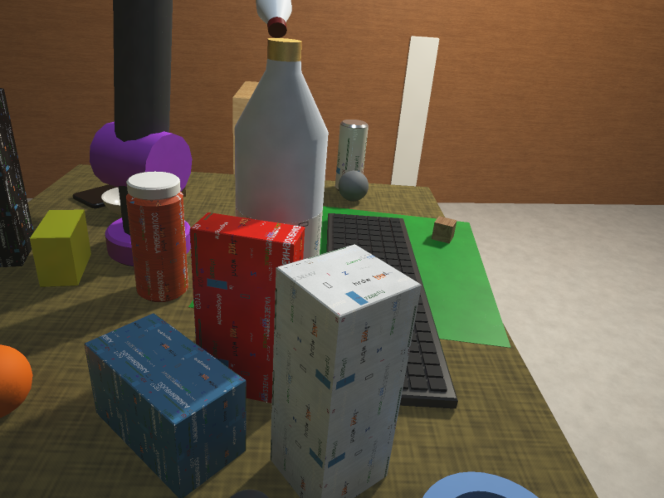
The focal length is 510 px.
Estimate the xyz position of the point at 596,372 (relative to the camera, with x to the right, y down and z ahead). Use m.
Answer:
(0.997, 0.465, 1.932)

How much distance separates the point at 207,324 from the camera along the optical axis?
1.506 ft

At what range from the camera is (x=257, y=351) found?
1.515 ft

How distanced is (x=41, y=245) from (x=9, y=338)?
118mm

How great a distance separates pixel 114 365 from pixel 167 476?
95mm

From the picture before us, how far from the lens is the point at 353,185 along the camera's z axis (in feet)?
3.054

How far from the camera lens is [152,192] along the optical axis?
555 millimetres

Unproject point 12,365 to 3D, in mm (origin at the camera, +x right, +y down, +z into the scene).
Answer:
(-270, 99, 434)

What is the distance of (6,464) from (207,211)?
0.527 metres

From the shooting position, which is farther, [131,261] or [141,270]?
[131,261]

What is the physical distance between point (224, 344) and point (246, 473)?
0.112 metres

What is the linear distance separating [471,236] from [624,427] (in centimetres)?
125.4

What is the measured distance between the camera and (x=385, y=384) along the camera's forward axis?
363 mm

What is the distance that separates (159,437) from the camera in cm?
37.9

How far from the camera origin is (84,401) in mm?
472

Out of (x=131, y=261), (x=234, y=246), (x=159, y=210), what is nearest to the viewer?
(x=234, y=246)

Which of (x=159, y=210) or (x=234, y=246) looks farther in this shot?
(x=159, y=210)

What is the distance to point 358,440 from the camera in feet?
1.215

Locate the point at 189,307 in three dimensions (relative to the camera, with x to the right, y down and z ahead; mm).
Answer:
(-172, 71, 617)

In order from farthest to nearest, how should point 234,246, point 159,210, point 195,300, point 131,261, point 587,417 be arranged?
point 587,417
point 131,261
point 159,210
point 195,300
point 234,246

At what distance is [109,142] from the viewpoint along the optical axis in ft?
2.124

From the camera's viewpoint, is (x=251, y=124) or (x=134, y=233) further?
(x=134, y=233)

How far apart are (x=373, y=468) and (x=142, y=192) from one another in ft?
1.200
